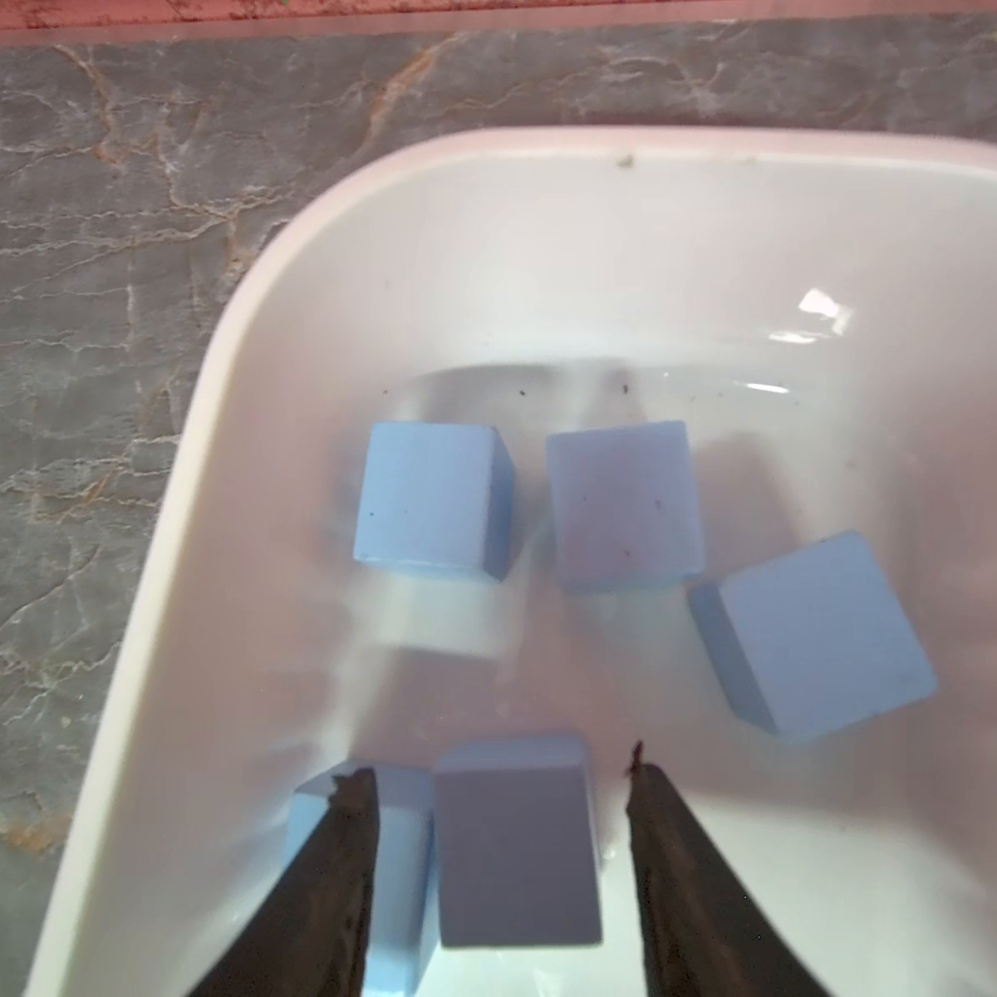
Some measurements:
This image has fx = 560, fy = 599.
Lining my fingers up with the blue brick at (405, 860) takes a sideways move of 0.018 m to the left.
Lining my fingers up with the small blue cube at (815, 652) takes a sideways move of 0.060 m to the right.
Along where the gripper points, the separation between its tips and the small blue cube at (815, 652) is 0.020 m.
The range from the camera to the blue brick at (405, 860) is 0.107 m.
To bring the jaws onto the small blue cube at (815, 652) vertically in the wrist view, the gripper should travel 0.015 m up.
